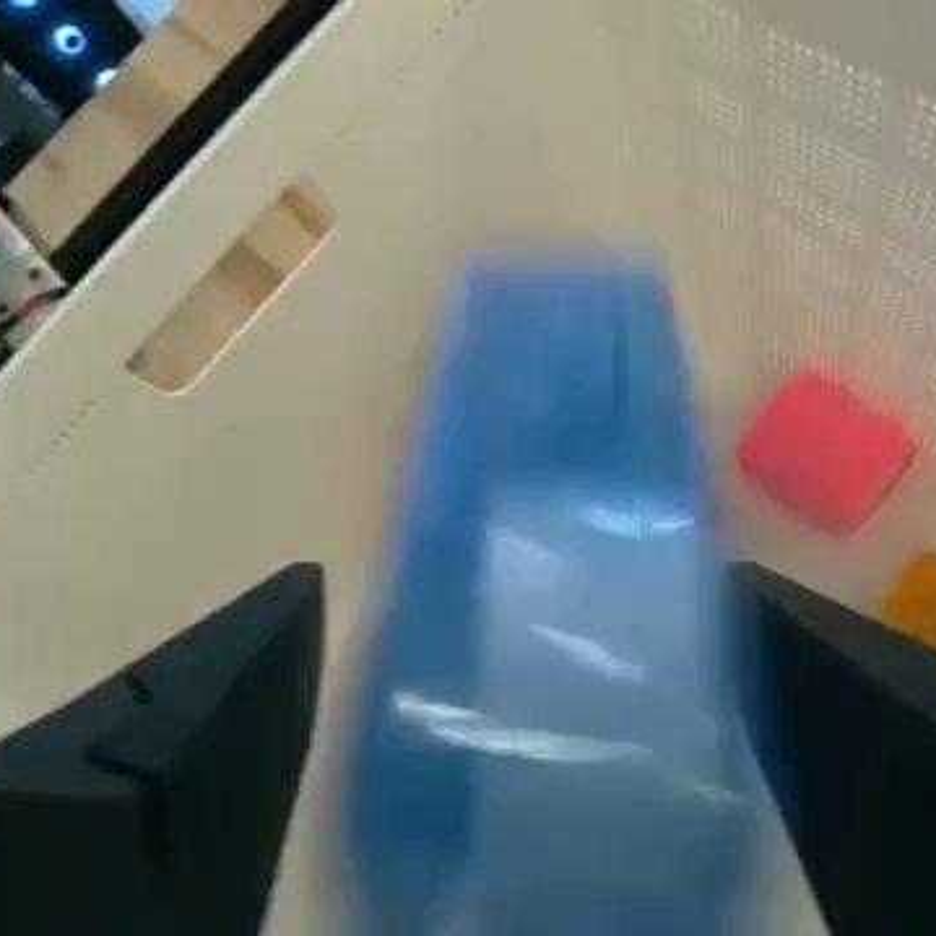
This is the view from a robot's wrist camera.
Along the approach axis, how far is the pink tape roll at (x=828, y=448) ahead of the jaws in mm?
203 millimeters

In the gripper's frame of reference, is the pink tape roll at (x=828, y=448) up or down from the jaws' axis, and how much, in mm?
down 48 millimeters

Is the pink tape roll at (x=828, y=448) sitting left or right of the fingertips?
right

